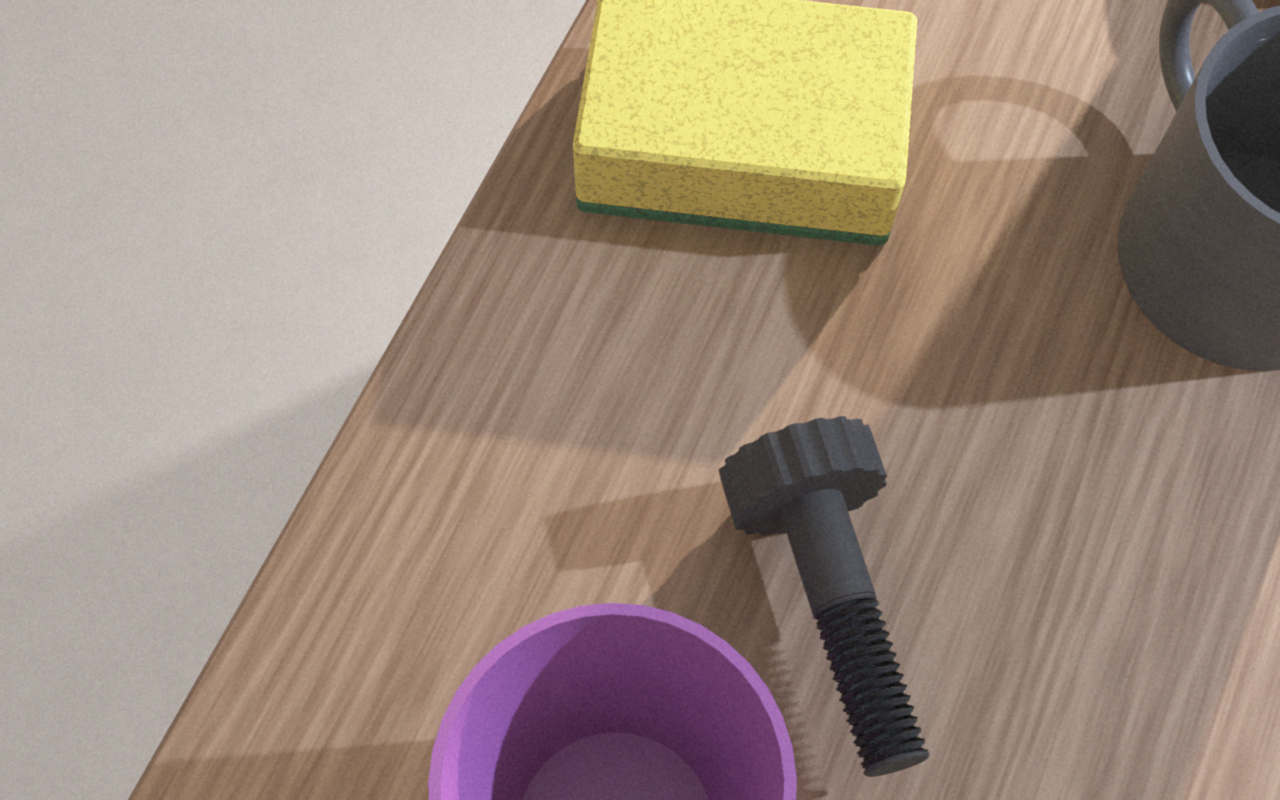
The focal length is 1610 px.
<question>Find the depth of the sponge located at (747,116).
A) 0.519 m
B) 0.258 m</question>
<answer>A</answer>
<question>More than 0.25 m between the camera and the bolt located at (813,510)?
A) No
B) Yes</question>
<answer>B</answer>
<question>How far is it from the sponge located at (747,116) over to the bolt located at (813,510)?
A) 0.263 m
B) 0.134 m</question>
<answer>B</answer>
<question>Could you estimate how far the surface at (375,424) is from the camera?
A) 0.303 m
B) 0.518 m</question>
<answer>B</answer>
